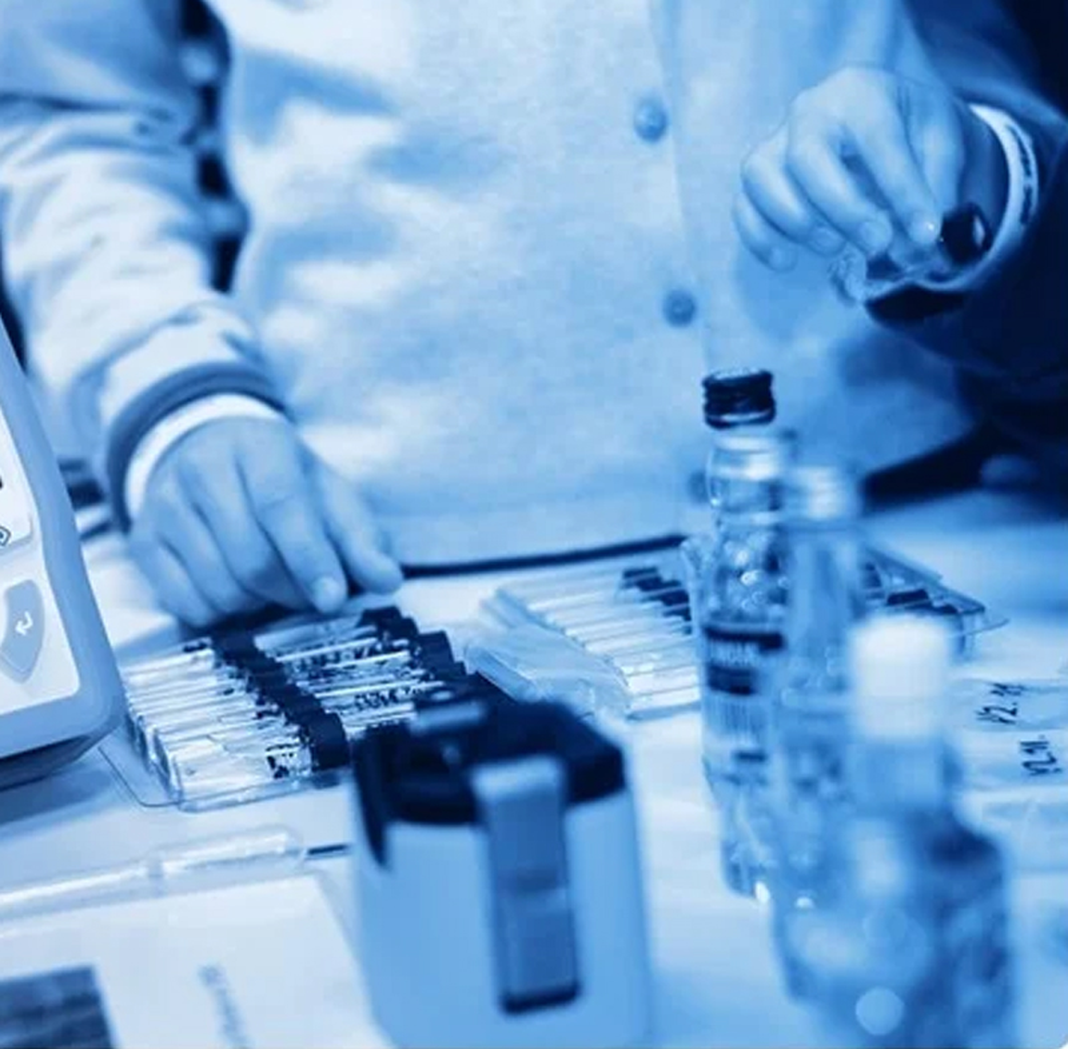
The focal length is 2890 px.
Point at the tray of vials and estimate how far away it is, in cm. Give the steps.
Pixel: (662, 625)
Endpoints: (494, 617), (1003, 621)
Size in pixels = √((1003 − 494)² + (621 − 617)²) = 509 px
Actual size ≈ 24.2 cm
Depth = focal length × actual size / size in pixels = 2890 × 24.2 / 509 = 137.4 cm
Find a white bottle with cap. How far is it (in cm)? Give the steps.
Pixel: (907, 873)
Endpoints: (895, 621), (919, 1045)
Size in pixels = √((919 − 895)² + (1045 − 621)²) = 425 px
Actual size ≈ 14.1 cm
Depth = focal length × actual size / size in pixels = 2890 × 14.1 / 425 = 95.9 cm
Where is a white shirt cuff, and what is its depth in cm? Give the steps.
Pixel: (1013, 202)
Endpoints: (971, 290), (1021, 128)
Size in pixels = √((1021 − 971)² + (290 − 128)²) = 170 px
Actual size ≈ 8.3 cm
Depth = focal length × actual size / size in pixels = 2890 × 8.3 / 170 = 141.1 cm
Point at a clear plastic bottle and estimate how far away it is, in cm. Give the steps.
Pixel: (815, 690)
Endpoints: (790, 990), (831, 466)
Size in pixels = √((831 − 790)² + (990 − 466)²) = 526 px
Actual size ≈ 18.6 cm
Depth = focal length × actual size / size in pixels = 2890 × 18.6 / 526 = 102.2 cm
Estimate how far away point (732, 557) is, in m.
1.154
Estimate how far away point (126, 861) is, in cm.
119.2
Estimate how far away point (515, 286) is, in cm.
156.5
